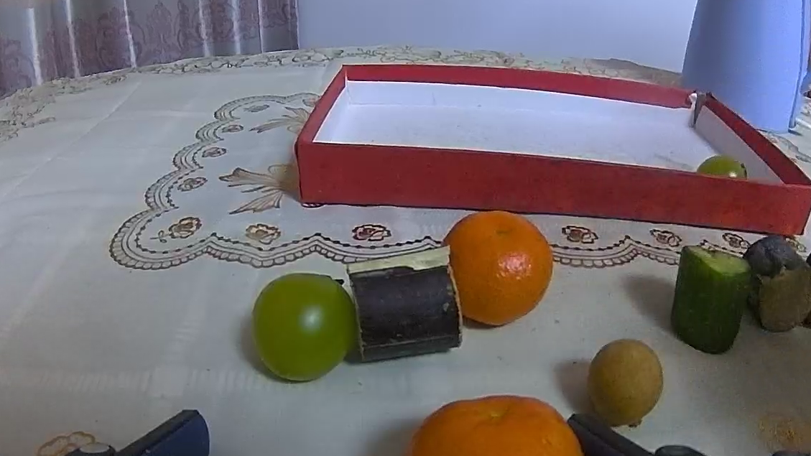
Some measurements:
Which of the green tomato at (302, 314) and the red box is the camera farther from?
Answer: red box
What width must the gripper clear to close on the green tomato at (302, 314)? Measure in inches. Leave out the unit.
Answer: 1.2
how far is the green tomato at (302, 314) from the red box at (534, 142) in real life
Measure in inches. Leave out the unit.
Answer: 9.9
